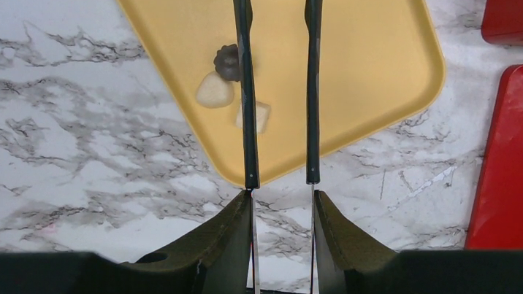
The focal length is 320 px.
Query: Where would you grab the red box @ column 511, row 28, its right or left side, to pull it out toward the nearest side edge of the image?
Result: Right
Query: Which image half, left or right, should the arm drop a lid in so it shares a side with the part of the yellow tray @ column 383, row 61?
Result: Right
